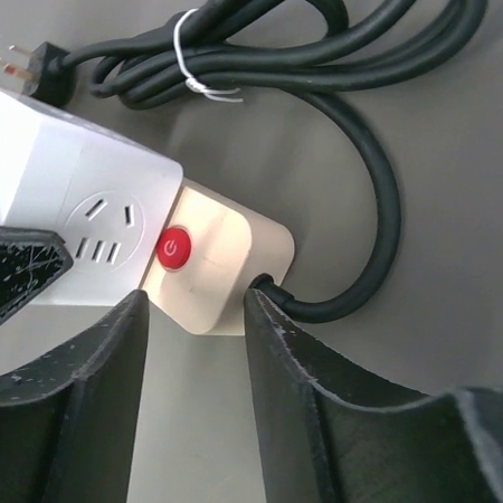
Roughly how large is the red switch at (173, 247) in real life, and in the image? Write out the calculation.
Real size ≈ 1.6 cm
Opposite edges: (173, 226), (173, 271)
Apparent size = 271 − 226 = 45 px
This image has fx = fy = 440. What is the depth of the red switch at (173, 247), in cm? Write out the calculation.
Depth = focal length × real size / apparent size = 440 × 1.6 / 45 = 15.6 cm
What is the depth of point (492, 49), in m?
0.129
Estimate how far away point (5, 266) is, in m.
0.118
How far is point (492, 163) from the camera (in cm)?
12.5
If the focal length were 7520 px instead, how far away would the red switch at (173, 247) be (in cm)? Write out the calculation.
Depth = focal length × real size / apparent size = 7520 × 1.6 / 45 = 267.4 cm
